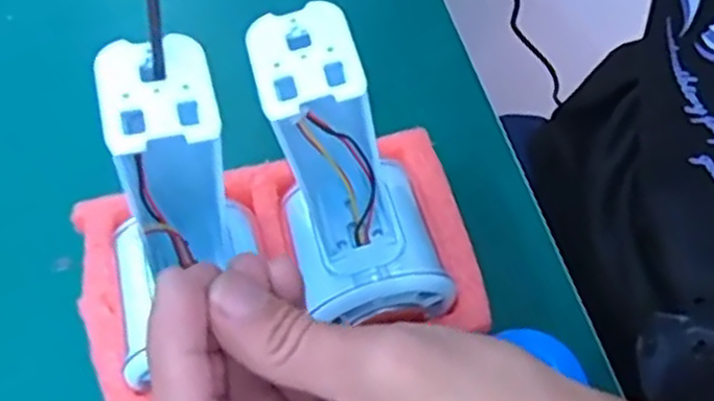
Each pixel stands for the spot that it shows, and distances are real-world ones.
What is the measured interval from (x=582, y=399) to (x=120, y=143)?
0.12 metres

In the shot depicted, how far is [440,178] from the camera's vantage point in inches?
12.10

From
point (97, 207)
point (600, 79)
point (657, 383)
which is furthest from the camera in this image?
point (600, 79)

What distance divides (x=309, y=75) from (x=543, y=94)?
0.49m

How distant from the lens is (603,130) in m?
0.44

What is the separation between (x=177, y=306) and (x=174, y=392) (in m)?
0.02

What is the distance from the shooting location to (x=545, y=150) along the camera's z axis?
481 mm

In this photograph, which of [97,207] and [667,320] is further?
[97,207]

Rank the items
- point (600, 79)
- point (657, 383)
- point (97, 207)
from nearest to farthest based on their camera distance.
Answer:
point (657, 383) < point (97, 207) < point (600, 79)

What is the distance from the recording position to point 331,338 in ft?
0.62

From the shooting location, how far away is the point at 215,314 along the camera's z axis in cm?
19.5

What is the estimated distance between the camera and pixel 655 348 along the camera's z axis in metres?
0.26

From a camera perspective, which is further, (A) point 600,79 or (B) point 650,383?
(A) point 600,79

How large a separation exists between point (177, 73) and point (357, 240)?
10.4cm

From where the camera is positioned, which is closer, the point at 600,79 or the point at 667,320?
the point at 667,320

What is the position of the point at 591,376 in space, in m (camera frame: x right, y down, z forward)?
(0.094, 0.071, 0.306)

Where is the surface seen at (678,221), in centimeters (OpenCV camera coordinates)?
(14.1, 0.9, 33.2)

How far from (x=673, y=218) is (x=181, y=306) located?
0.23 meters

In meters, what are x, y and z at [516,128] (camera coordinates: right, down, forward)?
(0.119, -0.053, 0.563)

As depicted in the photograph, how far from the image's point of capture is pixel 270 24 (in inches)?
7.66

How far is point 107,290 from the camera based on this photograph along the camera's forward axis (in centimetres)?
28.4

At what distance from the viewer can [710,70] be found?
11.61 inches
